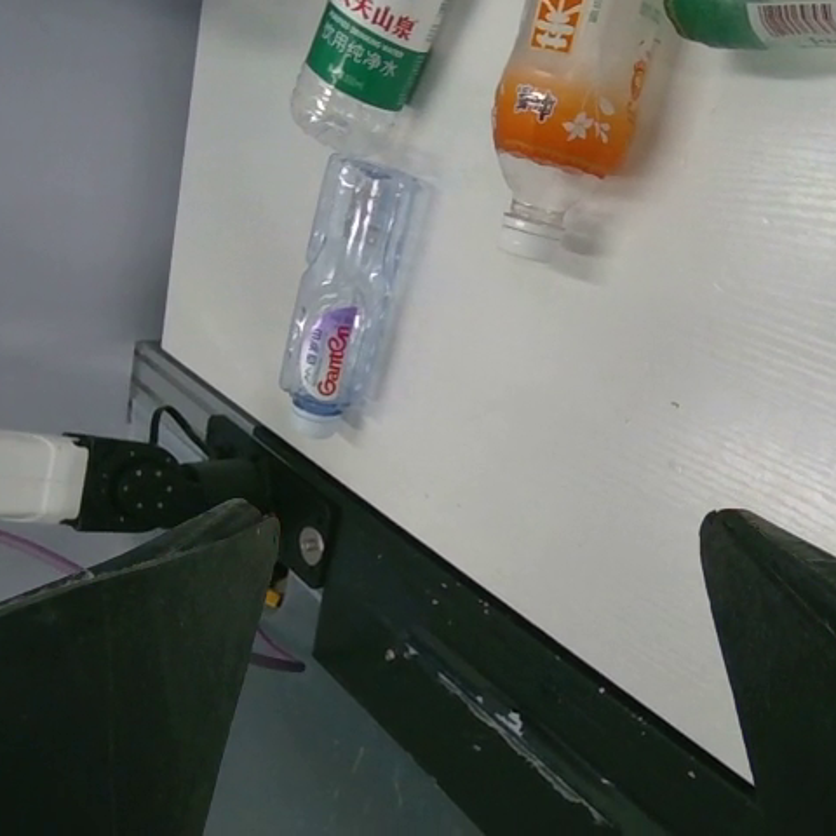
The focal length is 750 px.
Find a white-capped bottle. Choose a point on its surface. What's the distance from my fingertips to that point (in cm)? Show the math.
Where the fingertips would meet: at (485, 507), depth ≈ 14.9 cm
White-capped bottle: at (377, 33), depth ≈ 41.6 cm
Forward = object depth - fingertip depth = 41.6 - 14.9 = 26.7 cm
Right of the fingertips ≈ -6.5 cm
Down from the fingertips ≈ -23.0 cm
Straight-line distance = √(forward² + right² + down²) = √(26.7² + (-6.5)² + (-23.0)²) = 35.8 cm
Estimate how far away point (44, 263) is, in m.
0.716
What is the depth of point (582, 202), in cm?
38.2
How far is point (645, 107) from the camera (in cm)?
35.3
